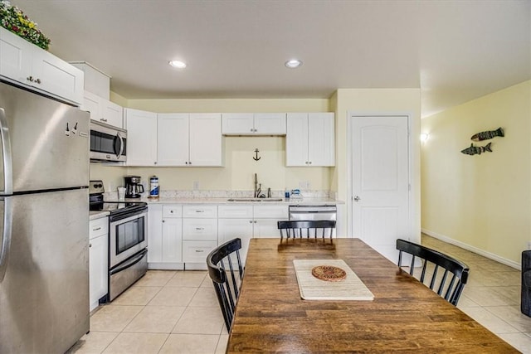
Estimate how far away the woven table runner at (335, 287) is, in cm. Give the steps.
Opposite edges: (299, 295), (374, 295)
Real span ≈ 34.7 cm
Span in pixels = 374 - 299 = 75 px
Focal length ≈ 260 px
Depth = focal length · real span / span in pixels = 260 · 34.7 / 75 = 120.3 cm
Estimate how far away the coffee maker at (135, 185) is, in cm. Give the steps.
Opposite edges: (134, 175), (134, 198)
Real span ≈ 33.9 cm
Span in pixels = 198 - 175 = 23 px
Depth = focal length · real span / span in pixels = 260 · 33.9 / 23 = 383.2 cm
